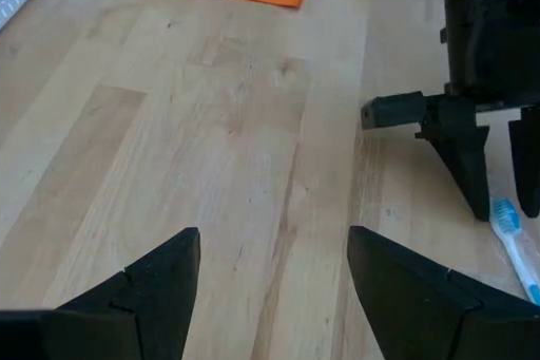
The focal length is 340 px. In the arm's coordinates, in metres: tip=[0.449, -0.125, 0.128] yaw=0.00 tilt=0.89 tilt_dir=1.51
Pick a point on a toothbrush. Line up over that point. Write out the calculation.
Toothbrush: pixel (505, 219)
Spot straight below the gripper: (242, 311)
Offset right in the image ≈ 0.188 m
Offset up in the image ≈ 0.061 m
Image right, in the arm's axes = (cos(yaw), sin(yaw)) = (cos(0.00), sin(0.00)) = (1.000, 0.000)
Image up, in the arm's axes = (-sin(yaw), cos(yaw)) = (0.000, 1.000)
Move = offset right × image right + offset up × image up = 0.188 × (1.000, 0.000) + 0.061 × (0.000, 1.000) = (0.188, 0.061) m
New position = tip + move = (0.449, -0.125) + (0.188, 0.061) = (0.637, -0.064) m
Length of the move = √(0.188² + 0.061²) = 0.198 m
Lined up to begin with (within 0.02 m)? 0.198 ≥ 0.02, so no
